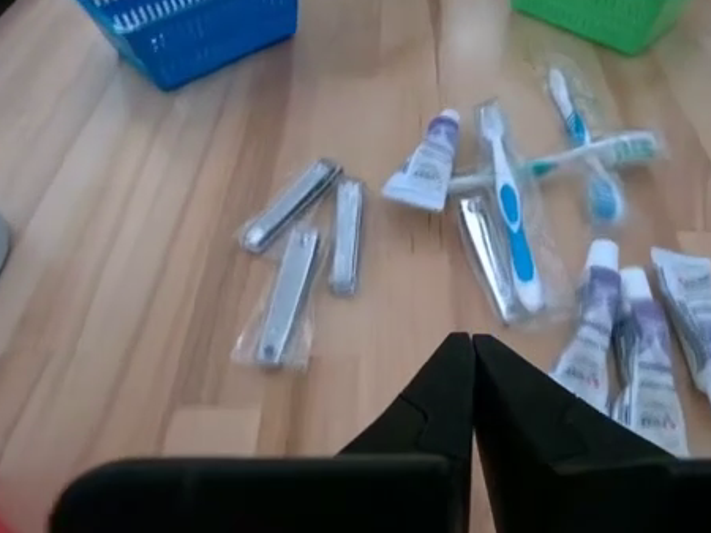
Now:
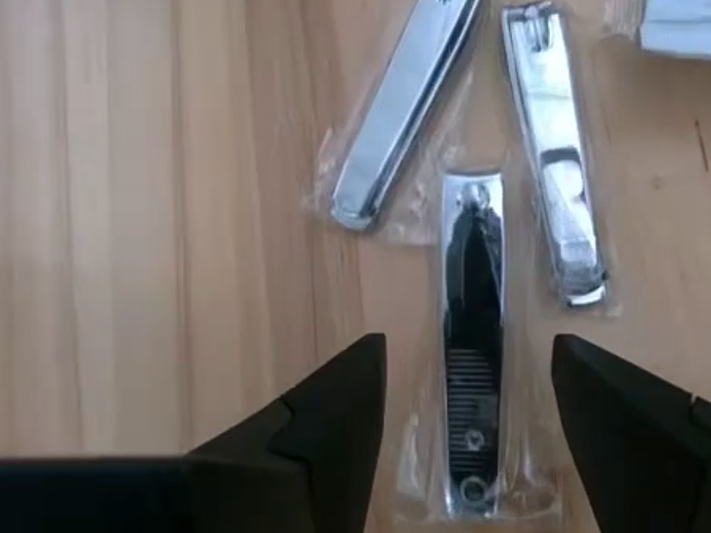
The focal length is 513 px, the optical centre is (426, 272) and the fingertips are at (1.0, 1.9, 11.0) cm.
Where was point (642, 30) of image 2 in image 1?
[383, 189]
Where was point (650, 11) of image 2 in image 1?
[387, 183]
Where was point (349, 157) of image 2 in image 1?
[260, 220]
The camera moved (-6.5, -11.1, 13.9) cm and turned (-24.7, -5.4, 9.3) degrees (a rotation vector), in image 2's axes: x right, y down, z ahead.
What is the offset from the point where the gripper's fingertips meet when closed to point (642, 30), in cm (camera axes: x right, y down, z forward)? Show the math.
In image 1: (383, 189)
Lens distortion: small
Without the rotation = (383, 189) rotated by (24.7, 5.4, -9.3) degrees = (393, -64)
Shift in x = 393 - 642 = -249 px
Pixels from centre = 393 - 426 = -33 px
Depth = (focal length * move right - pixels from centre * move ahead) / shift = (513 * (-6.5) - (-33) * 13.9) / (-249) = (-3334.5 - (-458.7)) / (-249) = -2875.8 / (-249) = 11.5 cm
Right of the camera = (x - centre x) * depth / focal length = (642 - 426) * 11.5 / 513 = 4.8 cm
Down from the camera = (y - centre y) * depth / focal length = (30 - 272) * 11.5 / 513 = -5.4 cm
From the fingertips = (right, down, depth) - fingertips = (4.8, -5.4, 11.5) - (1.0, 1.9, 11.0) = (3.8, -7.3, 0.5) cm
Is that point where the fingertips would close? no
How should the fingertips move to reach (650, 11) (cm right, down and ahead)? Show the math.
In image 1: (387, 183)
Lens distortion: small
Without the rotation = (387, 183) rotated by (24.7, 5.4, -9.3) degrees = (396, -74)
Shift in x = 396 - 650 = -254 px
Pixels from centre = 396 - 426 = -30 px
Depth = (focal length * move right - pixels from centre * move ahead) / shift = (513 * (-6.5) - (-30) * 13.9) / (-254) = (-3334.5 - (-417)) / (-254) = -2917.5 / (-254) = 11.5 cm
Right of the camera = (x - centre x) * depth / focal length = (650 - 426) * 11.5 / 513 = 5.0 cm
Down from the camera = (y - centre y) * depth / focal length = (11 - 272) * 11.5 / 513 = -5.9 cm
From the fingertips = (right, down, depth) - fingertips = (5.0, -5.9, 11.5) - (1.0, 1.9, 11.0) = (4.0, -7.8, 0.5) cm
Is that point where the fingertips would close? no
